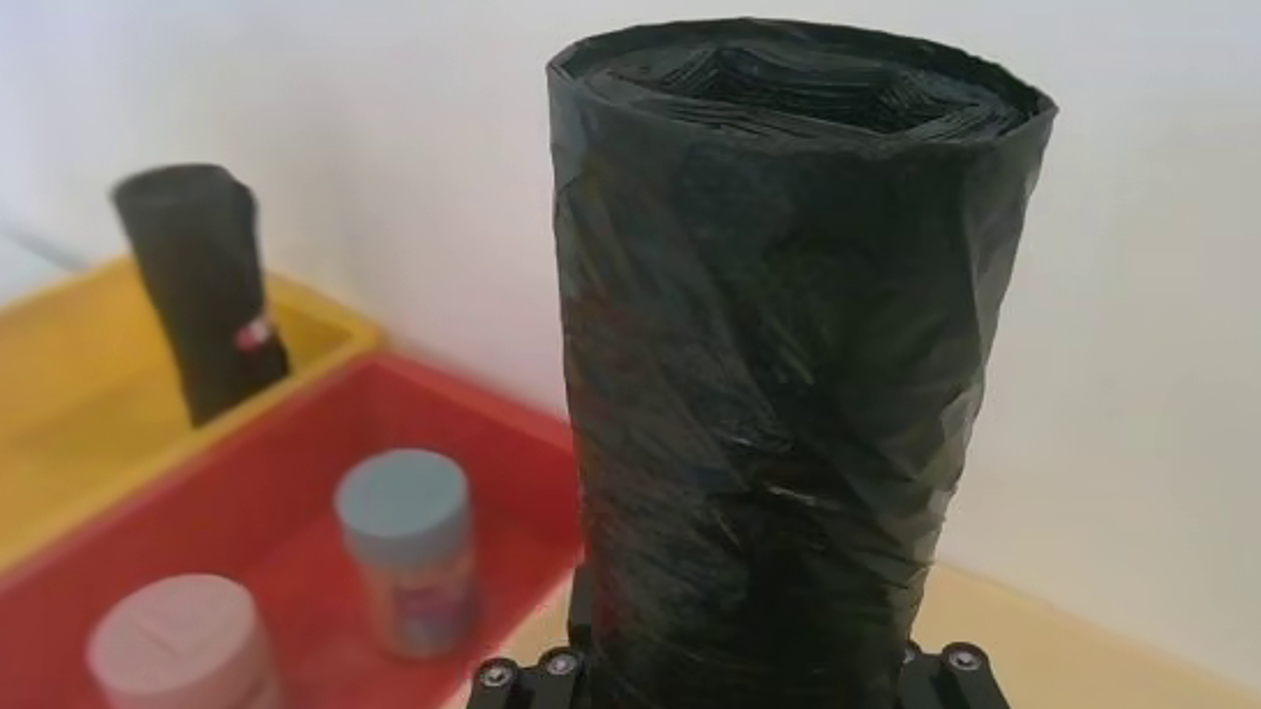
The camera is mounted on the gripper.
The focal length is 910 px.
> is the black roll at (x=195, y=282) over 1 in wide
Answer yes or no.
yes
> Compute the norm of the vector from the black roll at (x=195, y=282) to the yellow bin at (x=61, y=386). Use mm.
176 mm
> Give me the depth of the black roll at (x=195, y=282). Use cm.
38.4 cm
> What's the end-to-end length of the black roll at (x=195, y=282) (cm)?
10.5 cm
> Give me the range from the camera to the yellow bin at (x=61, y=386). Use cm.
49.1 cm
